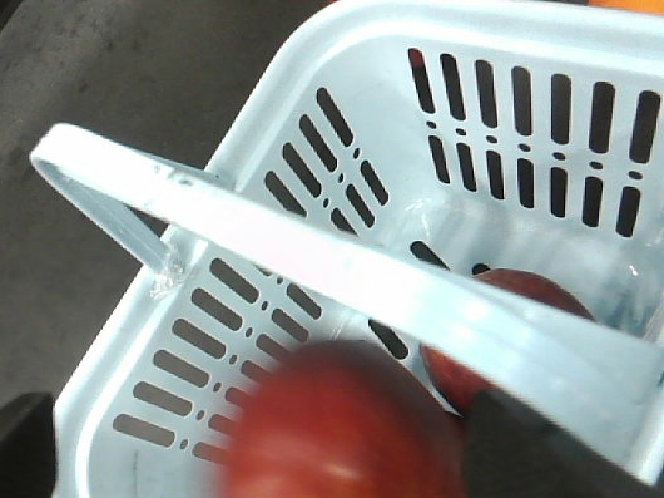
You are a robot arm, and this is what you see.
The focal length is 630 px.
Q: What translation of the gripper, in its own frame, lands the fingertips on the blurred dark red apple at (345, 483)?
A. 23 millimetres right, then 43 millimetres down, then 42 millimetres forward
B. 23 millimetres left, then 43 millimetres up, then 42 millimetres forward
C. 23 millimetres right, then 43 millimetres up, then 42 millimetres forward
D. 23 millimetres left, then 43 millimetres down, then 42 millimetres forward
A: A
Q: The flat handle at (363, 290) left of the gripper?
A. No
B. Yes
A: A
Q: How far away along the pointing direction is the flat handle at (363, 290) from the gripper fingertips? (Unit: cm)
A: 1.4 centimetres.
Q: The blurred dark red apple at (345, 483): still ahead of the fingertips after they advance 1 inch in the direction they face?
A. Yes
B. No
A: A
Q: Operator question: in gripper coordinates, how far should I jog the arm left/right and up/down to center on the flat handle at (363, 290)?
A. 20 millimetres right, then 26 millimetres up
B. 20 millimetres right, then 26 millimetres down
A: A
